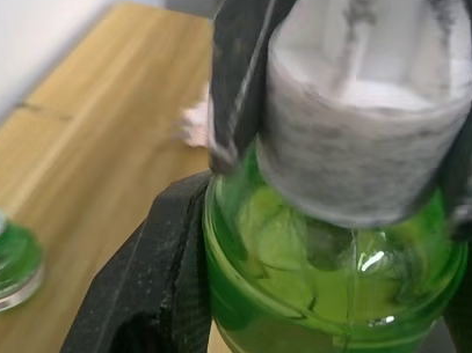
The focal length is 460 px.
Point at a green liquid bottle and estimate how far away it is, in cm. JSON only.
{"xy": [335, 307], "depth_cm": 6.3}
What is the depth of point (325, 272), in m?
0.062
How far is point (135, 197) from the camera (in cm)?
30.7
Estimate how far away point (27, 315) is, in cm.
23.5
